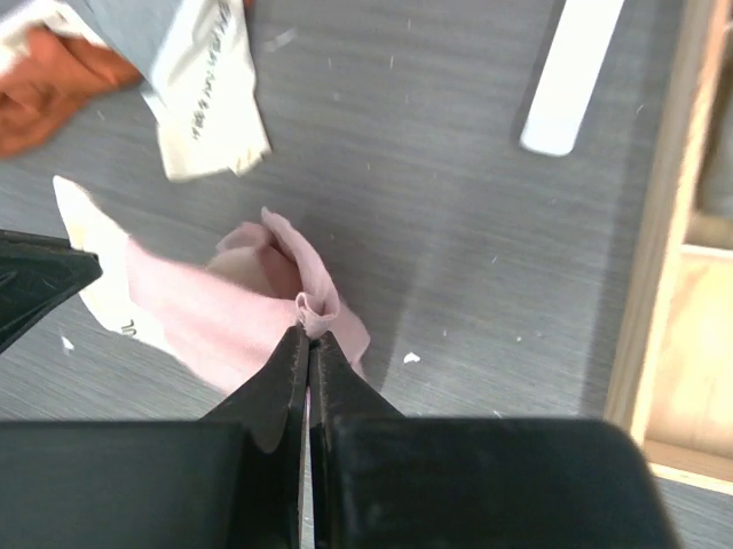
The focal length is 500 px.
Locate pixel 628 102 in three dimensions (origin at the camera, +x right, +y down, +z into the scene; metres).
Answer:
(0.153, -0.101, 0.307)

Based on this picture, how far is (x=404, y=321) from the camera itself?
1.083 ft

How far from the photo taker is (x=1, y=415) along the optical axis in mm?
394

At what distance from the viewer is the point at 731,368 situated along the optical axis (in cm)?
29.2

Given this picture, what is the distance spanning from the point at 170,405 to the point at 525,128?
1.015ft

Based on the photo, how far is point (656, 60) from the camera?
0.304 metres

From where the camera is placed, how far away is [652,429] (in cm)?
29.9

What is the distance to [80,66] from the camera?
0.343 m

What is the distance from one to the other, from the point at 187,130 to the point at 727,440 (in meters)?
0.387

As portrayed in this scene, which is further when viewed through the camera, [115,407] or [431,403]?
[115,407]

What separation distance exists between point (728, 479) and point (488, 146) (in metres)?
0.216

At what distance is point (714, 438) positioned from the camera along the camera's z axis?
29.3cm

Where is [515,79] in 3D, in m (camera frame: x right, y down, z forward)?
(0.092, -0.122, 0.319)

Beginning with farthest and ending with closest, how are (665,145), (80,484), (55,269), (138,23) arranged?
(138,23)
(665,145)
(55,269)
(80,484)

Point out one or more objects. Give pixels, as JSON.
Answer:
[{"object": "pink cloth", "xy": [194, 313]}]

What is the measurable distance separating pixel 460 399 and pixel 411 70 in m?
0.217

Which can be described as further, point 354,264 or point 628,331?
point 354,264

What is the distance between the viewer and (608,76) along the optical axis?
1.014 ft
